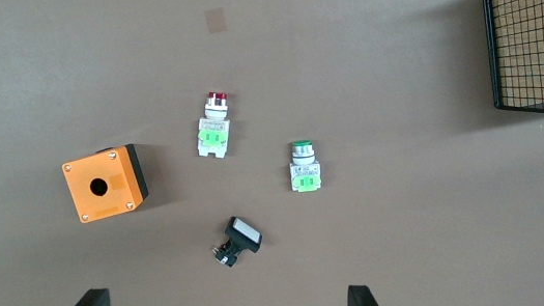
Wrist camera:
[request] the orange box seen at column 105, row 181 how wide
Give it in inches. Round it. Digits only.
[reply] 3
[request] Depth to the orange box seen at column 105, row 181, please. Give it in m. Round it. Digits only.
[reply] 0.48
